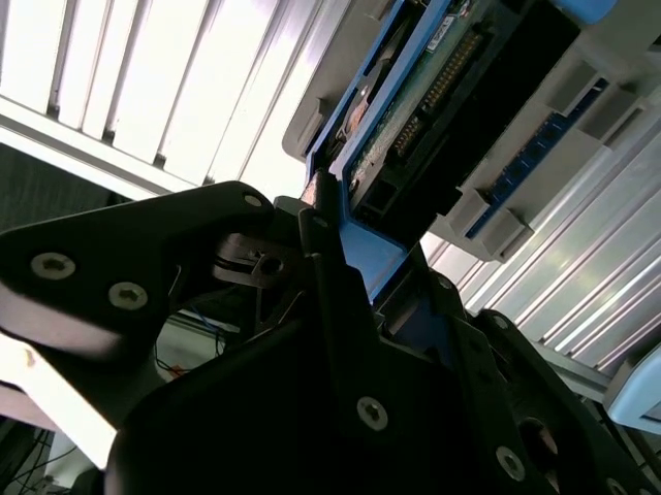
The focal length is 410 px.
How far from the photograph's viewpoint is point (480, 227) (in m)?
0.307

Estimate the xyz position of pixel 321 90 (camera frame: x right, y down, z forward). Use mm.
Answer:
(-5, -107, 282)

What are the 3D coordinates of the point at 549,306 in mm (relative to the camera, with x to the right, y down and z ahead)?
(211, 59, 389)

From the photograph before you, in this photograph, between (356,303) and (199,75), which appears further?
(199,75)

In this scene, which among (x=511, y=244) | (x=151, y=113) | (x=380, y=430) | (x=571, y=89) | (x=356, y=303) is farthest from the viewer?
(x=511, y=244)

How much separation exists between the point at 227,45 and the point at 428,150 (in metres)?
0.208

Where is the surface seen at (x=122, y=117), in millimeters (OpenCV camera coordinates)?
(-151, -94, 296)

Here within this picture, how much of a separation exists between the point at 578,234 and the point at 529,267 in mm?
48

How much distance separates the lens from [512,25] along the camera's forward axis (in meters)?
0.102

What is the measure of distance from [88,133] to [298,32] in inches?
6.80

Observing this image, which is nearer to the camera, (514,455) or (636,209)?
(514,455)

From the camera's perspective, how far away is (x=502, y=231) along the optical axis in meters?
0.322

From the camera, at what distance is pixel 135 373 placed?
0.222ft

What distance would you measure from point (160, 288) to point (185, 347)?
1410mm

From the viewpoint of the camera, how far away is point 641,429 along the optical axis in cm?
42.5

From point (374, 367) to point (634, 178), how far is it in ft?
1.143

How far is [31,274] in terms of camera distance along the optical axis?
6.4 centimetres

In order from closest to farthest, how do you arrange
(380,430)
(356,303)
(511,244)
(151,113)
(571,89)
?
(380,430)
(356,303)
(571,89)
(151,113)
(511,244)

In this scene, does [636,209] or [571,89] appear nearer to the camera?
[571,89]

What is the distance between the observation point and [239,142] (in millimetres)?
307

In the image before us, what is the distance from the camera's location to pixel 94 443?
0.062 metres

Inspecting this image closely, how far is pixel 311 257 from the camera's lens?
0.313 feet

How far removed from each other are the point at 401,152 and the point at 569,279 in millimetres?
324
